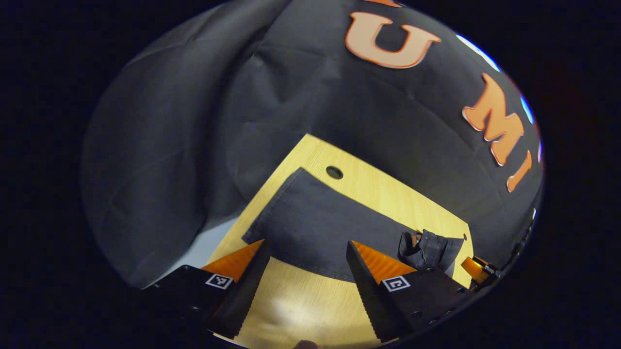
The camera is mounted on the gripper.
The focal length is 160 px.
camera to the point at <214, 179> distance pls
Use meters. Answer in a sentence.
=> The point at <214, 179> sits 0.684 m from the camera.
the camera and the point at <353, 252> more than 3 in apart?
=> yes
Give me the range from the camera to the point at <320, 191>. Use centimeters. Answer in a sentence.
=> The point at <320, 191> appears at a camera distance of 35.2 cm.
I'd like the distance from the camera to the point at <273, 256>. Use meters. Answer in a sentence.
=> The range from the camera to the point at <273, 256> is 0.216 m.
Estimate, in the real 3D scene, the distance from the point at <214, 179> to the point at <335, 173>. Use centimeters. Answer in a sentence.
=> The 3D distance between the point at <214, 179> and the point at <335, 173> comes to 61.2 cm.
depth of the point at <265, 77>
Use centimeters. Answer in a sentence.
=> The distance from the camera to the point at <265, 77> is 40.9 cm.
